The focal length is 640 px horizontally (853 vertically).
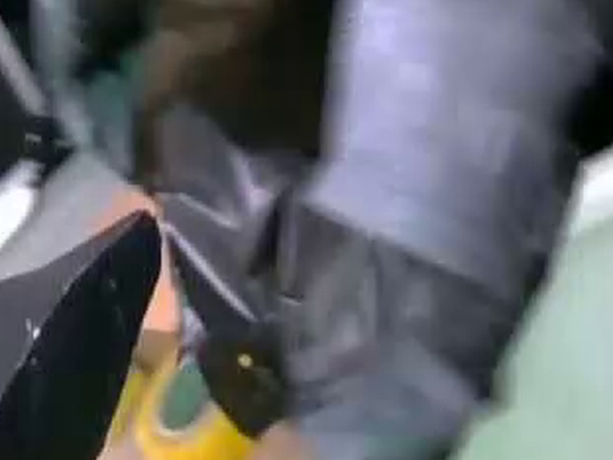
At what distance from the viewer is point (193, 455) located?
0.558 m

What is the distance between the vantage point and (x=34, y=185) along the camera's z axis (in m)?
1.290

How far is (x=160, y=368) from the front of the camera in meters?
0.691

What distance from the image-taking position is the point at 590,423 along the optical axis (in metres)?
0.221

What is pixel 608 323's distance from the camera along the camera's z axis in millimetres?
197

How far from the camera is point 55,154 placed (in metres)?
1.327
